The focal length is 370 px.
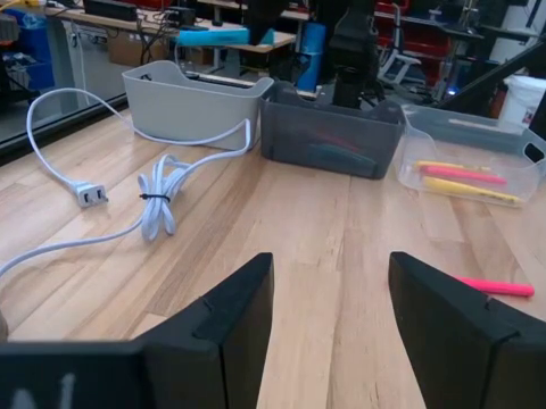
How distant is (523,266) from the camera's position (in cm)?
36.3

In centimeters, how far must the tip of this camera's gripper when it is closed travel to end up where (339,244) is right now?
26.3

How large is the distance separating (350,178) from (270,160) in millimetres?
116

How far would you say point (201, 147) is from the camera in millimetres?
534

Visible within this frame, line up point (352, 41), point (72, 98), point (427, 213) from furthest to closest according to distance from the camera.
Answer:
point (72, 98)
point (352, 41)
point (427, 213)

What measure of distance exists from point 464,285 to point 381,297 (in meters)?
0.24

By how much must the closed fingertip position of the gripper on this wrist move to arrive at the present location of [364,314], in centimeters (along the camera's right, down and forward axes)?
(5.5, 6.8, 18.1)

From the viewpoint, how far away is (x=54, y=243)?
12.95 inches

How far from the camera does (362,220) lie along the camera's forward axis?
41.1 centimetres

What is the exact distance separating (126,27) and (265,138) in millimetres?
1842

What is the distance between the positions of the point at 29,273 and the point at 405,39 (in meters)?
4.57

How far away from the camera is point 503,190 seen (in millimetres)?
480

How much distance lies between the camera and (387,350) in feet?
0.85

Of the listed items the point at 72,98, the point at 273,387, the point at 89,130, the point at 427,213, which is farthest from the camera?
the point at 72,98

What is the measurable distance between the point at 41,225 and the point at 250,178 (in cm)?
22.4

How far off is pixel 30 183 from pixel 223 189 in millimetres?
202

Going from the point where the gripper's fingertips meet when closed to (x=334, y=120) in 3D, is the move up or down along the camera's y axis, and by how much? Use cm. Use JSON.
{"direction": "up", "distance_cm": 12.7}

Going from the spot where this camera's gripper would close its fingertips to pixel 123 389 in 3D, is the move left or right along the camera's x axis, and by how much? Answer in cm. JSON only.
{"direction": "left", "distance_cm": 3.3}

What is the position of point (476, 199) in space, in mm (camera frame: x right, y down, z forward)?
(280, -7, 485)

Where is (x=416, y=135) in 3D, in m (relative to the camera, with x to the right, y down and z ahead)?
(0.191, -0.091, 0.475)

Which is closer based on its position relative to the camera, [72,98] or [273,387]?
[273,387]

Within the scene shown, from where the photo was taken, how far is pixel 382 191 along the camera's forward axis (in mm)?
478

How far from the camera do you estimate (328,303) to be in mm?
296

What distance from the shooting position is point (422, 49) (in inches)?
160.29

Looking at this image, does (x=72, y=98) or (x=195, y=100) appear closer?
(x=195, y=100)

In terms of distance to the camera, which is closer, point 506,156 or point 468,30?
point 506,156

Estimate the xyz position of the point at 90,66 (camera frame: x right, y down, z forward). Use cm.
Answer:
(-184.6, -140.7, 388.1)
